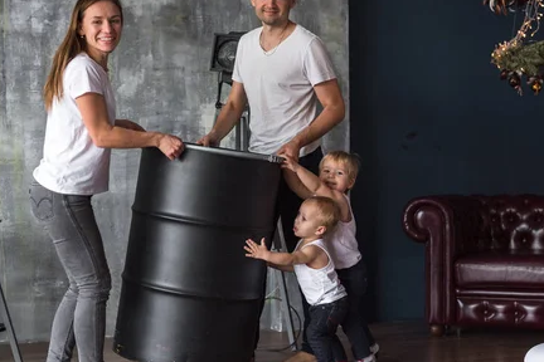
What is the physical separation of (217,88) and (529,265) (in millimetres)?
1831

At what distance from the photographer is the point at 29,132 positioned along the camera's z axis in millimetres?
4929

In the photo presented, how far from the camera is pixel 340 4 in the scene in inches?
216

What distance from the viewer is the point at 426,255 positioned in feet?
16.6

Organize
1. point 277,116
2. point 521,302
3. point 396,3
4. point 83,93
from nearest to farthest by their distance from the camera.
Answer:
point 83,93
point 277,116
point 521,302
point 396,3

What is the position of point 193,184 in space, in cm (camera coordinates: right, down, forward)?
(-28, 1, 350)

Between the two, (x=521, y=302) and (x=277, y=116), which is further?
(x=521, y=302)

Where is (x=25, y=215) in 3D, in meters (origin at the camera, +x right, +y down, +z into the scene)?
(-1.23, 0.17, 4.93)

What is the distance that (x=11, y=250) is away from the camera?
16.1ft

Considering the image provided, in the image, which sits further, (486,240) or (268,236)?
(486,240)

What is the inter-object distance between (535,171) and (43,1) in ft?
10.2

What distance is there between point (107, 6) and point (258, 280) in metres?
1.13

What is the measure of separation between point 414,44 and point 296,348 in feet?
6.94

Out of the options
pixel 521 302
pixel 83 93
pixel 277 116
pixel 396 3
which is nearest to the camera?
pixel 83 93

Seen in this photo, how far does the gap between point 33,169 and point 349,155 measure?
176cm

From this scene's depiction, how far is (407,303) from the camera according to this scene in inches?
229

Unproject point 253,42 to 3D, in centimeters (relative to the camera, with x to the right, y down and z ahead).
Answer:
(-8, -58, 414)

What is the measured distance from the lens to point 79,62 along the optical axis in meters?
3.46

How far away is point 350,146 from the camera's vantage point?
18.7 feet

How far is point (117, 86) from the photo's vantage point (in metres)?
5.12

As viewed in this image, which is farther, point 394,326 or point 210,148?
point 394,326

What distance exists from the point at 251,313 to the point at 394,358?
1.02m

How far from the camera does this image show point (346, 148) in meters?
5.51
